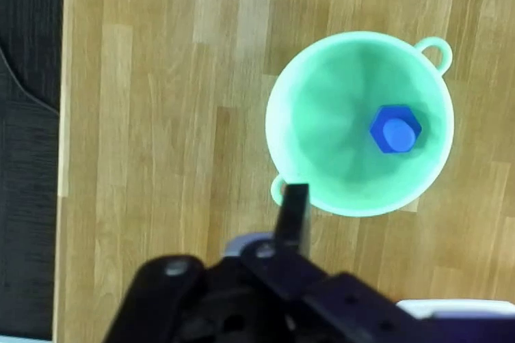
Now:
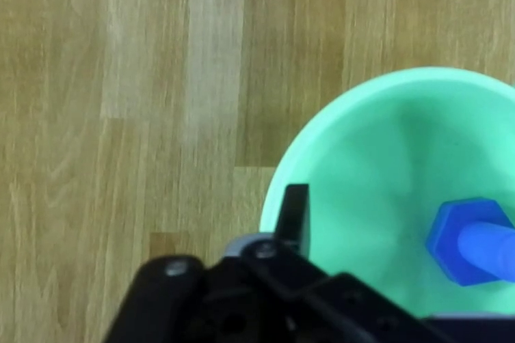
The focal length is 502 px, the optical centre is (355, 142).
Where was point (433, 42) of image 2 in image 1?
[385, 6]
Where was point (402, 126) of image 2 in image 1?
[361, 58]
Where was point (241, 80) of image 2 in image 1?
[268, 25]
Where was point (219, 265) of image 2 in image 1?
on the gripper
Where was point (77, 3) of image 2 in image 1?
out of view
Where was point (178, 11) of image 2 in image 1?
out of view
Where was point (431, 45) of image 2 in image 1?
[384, 8]
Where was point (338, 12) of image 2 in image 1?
out of view
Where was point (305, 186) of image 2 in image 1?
on the gripper
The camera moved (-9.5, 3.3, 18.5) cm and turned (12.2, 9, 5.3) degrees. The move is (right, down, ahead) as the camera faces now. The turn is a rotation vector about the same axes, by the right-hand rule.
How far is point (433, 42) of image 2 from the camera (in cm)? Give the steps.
Match in image 1: (385, 6)
Lens distortion: small
With the camera's turn undone = (385, 6) rotated by (-12.2, -9, -5.3) degrees = (299, 117)
Shift in x = 299 - 433 = -134 px
Pixels from centre = 299 - 355 = -56 px
Depth = (focal length * move right - pixels from centre * move ahead) / shift = (502 * (-9.5) - (-56) * 18.5) / (-134) = (-4769 - (-1036)) / (-134) = -3733 / (-134) = 27.9 cm
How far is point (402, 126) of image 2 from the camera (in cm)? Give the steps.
Match in image 1: (361, 58)
Lens distortion: small
With the camera's turn undone = (361, 58) rotated by (-12.2, -9, -5.3) degrees = (279, 169)
Shift in x = 279 - 402 = -123 px
Pixels from centre = 279 - 355 = -76 px
Depth = (focal length * move right - pixels from centre * move ahead) / shift = (502 * (-9.5) - (-76) * 18.5) / (-123) = (-4769 - (-1406)) / (-123) = -3363 / (-123) = 27.3 cm
